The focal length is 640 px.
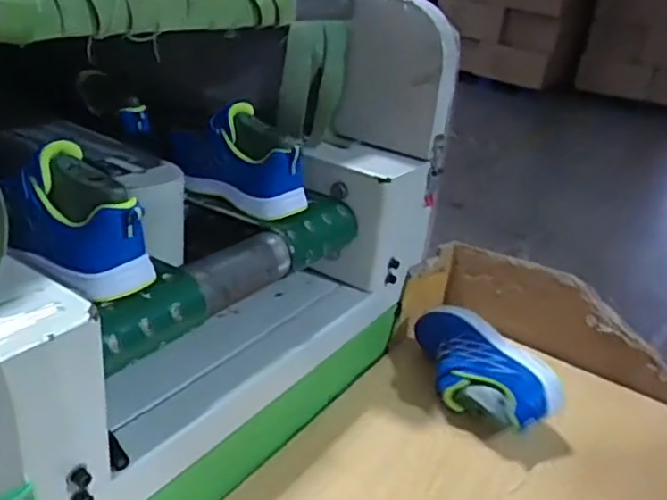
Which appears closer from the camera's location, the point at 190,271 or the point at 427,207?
the point at 190,271

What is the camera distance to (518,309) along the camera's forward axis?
1.06m

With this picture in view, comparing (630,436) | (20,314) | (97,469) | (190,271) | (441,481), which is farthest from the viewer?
(630,436)

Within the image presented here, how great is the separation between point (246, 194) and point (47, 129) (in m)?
0.29

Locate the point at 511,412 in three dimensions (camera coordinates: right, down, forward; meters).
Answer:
(0.222, 0.203, 0.802)

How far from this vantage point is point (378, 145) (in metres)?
0.88

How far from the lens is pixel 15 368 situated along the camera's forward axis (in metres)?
0.42

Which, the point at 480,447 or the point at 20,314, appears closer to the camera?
the point at 20,314

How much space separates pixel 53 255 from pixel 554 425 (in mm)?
661

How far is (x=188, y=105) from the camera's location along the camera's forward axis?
3.555 ft

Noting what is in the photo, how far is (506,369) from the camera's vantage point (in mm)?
840

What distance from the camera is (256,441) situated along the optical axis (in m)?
0.80

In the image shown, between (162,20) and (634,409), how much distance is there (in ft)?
2.53

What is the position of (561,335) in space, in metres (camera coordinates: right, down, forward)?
(0.361, 0.135, 1.019)

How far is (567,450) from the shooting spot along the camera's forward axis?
0.84 metres

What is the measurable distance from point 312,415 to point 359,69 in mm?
476

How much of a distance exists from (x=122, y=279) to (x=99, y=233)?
0.05m

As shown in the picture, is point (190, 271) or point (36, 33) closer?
point (36, 33)

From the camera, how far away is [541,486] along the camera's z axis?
0.77 m

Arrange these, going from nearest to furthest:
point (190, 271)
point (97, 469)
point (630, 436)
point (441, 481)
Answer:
point (97, 469) < point (190, 271) < point (441, 481) < point (630, 436)

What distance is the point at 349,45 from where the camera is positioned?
88.7 centimetres

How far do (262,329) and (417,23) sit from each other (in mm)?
431

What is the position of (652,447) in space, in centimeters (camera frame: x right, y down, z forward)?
(41.5, 25.7, 83.8)
